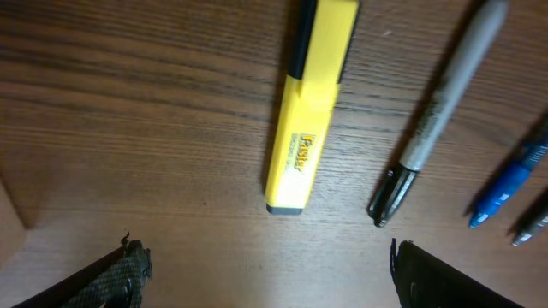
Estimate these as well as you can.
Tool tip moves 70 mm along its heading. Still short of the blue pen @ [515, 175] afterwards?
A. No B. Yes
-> B
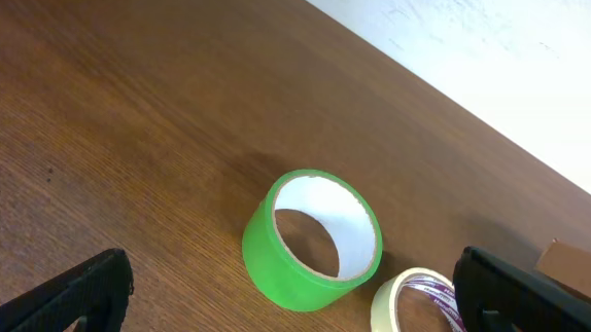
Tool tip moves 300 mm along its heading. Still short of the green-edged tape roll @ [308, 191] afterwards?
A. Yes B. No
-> B
